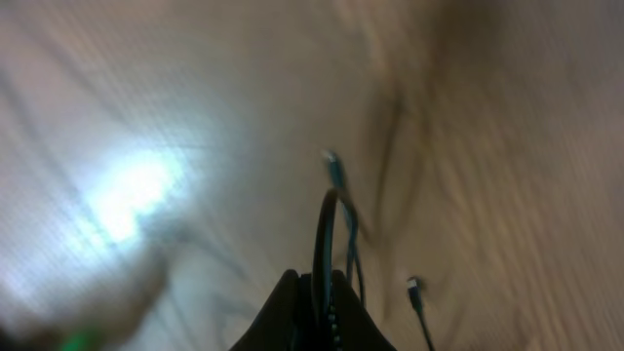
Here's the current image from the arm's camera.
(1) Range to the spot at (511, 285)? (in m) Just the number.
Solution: 0.303
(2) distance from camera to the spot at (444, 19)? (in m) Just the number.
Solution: 0.245
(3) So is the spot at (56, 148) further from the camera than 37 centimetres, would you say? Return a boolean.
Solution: False
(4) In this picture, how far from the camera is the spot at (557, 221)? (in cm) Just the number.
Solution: 29.3
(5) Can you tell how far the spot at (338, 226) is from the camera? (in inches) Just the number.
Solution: 10.7
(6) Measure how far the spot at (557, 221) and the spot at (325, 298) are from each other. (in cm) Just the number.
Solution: 31.1
